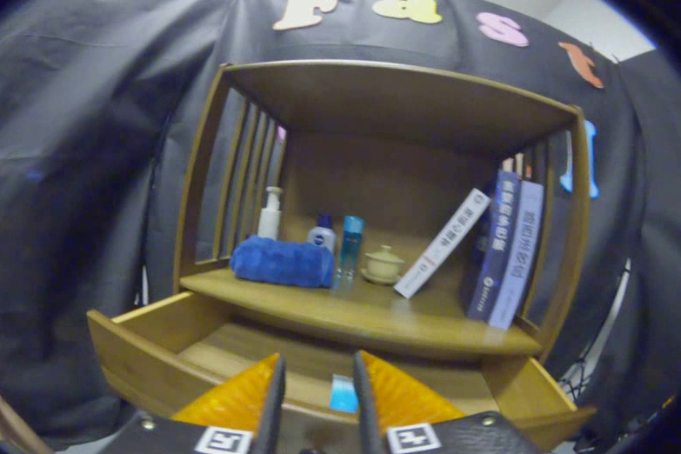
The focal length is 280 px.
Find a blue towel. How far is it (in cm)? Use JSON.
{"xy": [274, 261], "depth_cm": 44.5}
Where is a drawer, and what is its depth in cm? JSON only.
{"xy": [185, 324], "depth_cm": 38.3}
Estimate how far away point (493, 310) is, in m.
0.36
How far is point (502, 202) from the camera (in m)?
0.37
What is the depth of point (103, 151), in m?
0.50
